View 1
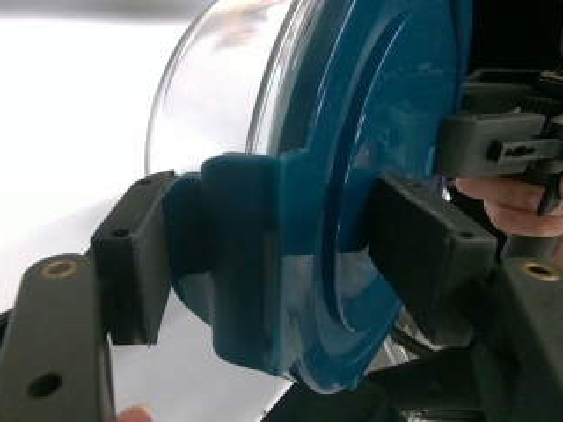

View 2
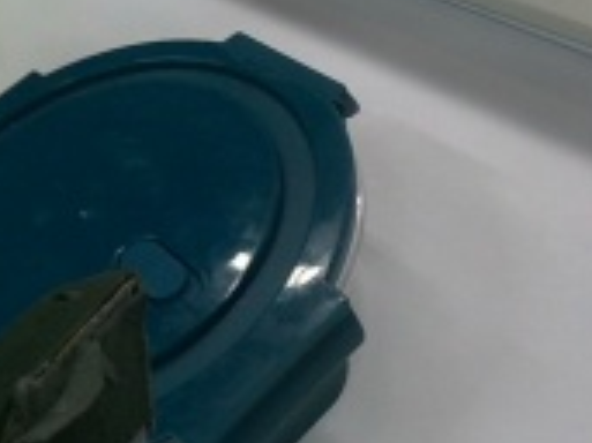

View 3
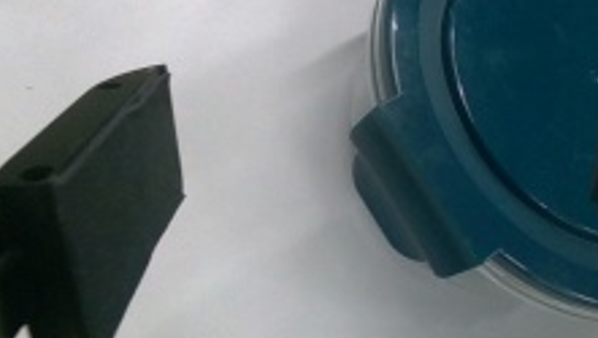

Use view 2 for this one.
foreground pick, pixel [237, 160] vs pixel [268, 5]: Pixel [237, 160].
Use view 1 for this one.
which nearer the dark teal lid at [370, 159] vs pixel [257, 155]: Pixel [257, 155].
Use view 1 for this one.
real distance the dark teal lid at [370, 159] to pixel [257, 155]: 0.042 metres.
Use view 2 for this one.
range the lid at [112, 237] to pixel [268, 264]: 0.048 metres.
